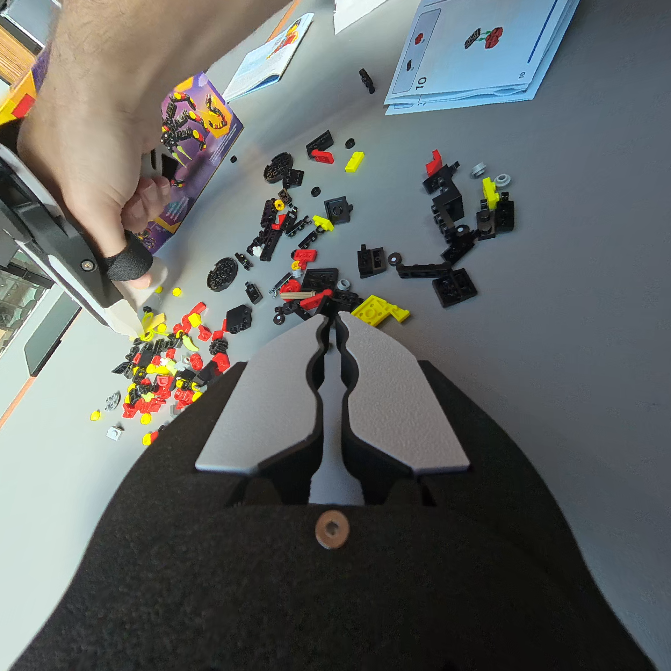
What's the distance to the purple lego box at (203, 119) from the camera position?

approximately 30.3 centimeters

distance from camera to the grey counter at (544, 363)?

approximately 11.5 centimeters

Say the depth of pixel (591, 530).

approximately 9.3 centimeters

